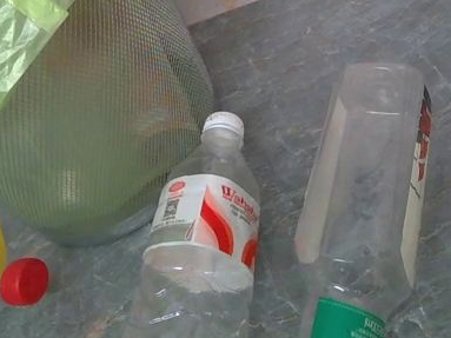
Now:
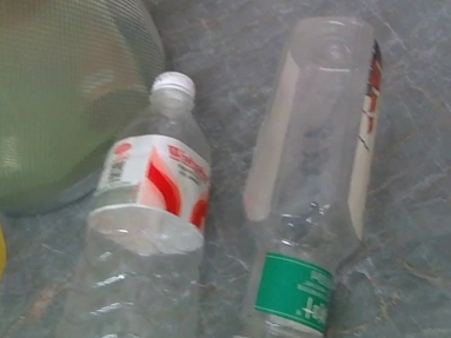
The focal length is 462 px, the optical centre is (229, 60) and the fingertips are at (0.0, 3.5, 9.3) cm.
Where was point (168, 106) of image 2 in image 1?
[219, 145]
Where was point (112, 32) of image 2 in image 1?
[166, 73]
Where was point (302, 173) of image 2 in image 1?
[351, 217]
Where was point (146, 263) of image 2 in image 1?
[199, 300]
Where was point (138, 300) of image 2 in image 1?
out of view
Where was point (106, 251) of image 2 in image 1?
[162, 288]
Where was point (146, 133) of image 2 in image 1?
[199, 172]
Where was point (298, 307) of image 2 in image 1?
out of view
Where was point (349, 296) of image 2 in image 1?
out of view
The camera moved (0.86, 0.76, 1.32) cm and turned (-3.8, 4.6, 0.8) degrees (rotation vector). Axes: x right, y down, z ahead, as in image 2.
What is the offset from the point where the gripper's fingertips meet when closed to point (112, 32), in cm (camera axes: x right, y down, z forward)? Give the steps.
Match in image 1: (166, 73)
Lens distortion: small
With the camera's turn undone = (166, 73) rotated by (3.8, -4.6, -0.8) degrees = (128, 43)
Shift in x = 128 - 112 = 16 px
Pixels from centre = 128 - 229 = -101 px
Depth = (focal length * move right - pixels from centre * move ahead) / shift = (462 * 0.86 - (-101) * 1.32) / 16 = (397.32 - (-133.32)) / 16 = 530.64 / 16 = 33.2 cm
Right of the camera = (x - centre x) * depth / focal length = (112 - 229) * 33.2 / 462 = -8.4 cm
Down from the camera = (y - centre y) * depth / focal length = (32 - 60) * 33.2 / 462 = -2.0 cm
From the fingertips = (right, down, depth) - fingertips = (-8.4, -2.0, 33.2) - (0.0, 3.5, 9.3) = (-8.4, -5.5, 23.9) cm
If I closed now, would that point be between the fingertips? no
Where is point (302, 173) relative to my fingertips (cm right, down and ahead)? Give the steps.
Match in image 1: (351, 217)
Lens distortion: small, but the point shifts too little to triangulate reliably
Estimated depth ≈ 23.7 cm
Right of the camera = (x - centre x) * depth / focal length = (302 - 229) * 23.7 / 462 = 3.7 cm
Down from the camera = (y - centre y) * depth / focal length = (173 - 60) * 23.7 / 462 = 5.8 cm
From the fingertips = (right, down, depth) - fingertips = (3.7, 5.8, 23.7) - (0.0, 3.5, 9.3) = (3.7, 2.3, 14.4) cm
If I closed now, would that point be between the fingertips? no
